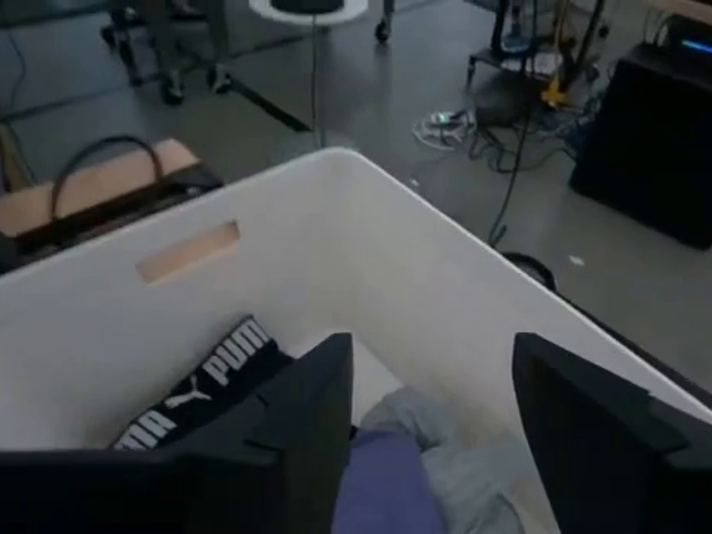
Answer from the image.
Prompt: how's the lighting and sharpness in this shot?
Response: the lighting is dim and the picture is a bit soft and blurry.

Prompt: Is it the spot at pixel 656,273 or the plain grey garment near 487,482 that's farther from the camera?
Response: The spot at pixel 656,273.

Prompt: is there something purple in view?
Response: yes, a purple piece of fabric

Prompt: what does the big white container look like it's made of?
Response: it looks like it's made of smooth, hard plastic.

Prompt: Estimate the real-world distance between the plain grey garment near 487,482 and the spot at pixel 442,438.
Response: 5.6 cm.

